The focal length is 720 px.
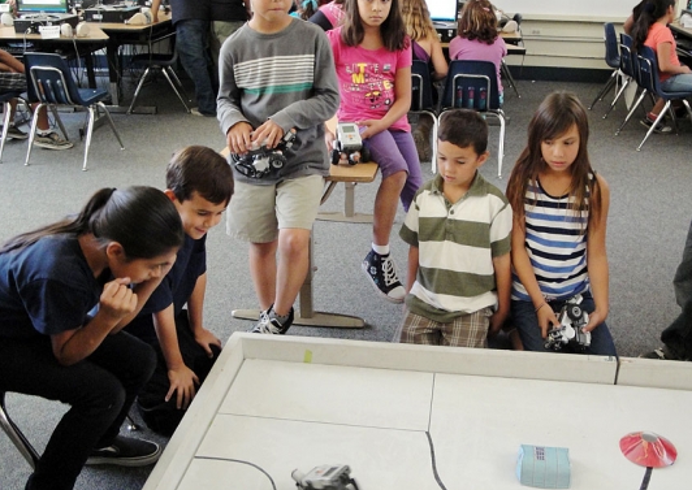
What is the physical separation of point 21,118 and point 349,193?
3082 mm

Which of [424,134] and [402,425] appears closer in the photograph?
[402,425]

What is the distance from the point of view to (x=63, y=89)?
4.09 meters

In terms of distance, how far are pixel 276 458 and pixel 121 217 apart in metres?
0.52

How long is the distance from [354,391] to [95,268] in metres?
0.56

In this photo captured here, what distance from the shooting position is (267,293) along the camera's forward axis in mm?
2398

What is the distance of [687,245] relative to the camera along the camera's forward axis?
2.15 meters

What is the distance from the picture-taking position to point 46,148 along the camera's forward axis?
15.1 feet

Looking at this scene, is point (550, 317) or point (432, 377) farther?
point (550, 317)

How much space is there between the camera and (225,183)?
1709mm

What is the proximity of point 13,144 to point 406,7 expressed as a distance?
2627mm

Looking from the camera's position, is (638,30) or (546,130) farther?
(638,30)

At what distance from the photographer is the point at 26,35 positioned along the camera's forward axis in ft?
15.9

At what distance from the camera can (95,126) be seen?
5035 millimetres

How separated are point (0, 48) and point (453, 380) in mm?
4446

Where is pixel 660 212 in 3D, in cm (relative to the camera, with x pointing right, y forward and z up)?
(158, 361, 16)

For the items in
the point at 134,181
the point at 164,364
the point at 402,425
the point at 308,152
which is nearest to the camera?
the point at 402,425

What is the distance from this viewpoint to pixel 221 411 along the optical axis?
1380 millimetres

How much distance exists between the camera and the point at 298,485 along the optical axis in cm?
115

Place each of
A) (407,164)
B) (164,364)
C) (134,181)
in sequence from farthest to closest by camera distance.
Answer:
1. (134,181)
2. (407,164)
3. (164,364)

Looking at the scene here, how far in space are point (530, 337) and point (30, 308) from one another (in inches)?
48.1

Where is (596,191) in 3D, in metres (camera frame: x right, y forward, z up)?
(0.67, 1.91, 0.14)

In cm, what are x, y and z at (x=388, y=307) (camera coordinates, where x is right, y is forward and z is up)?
(16, 270, -23)
